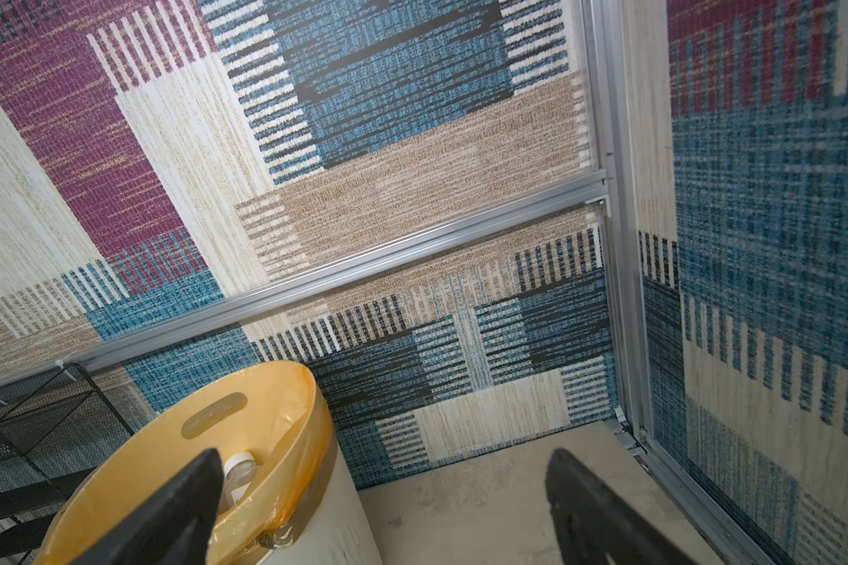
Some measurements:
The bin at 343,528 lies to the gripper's left.
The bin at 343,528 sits 0.349 m from the camera.
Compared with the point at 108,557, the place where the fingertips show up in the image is higher.
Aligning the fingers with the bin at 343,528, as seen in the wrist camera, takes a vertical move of 0.285 m down.
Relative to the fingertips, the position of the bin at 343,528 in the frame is lower.
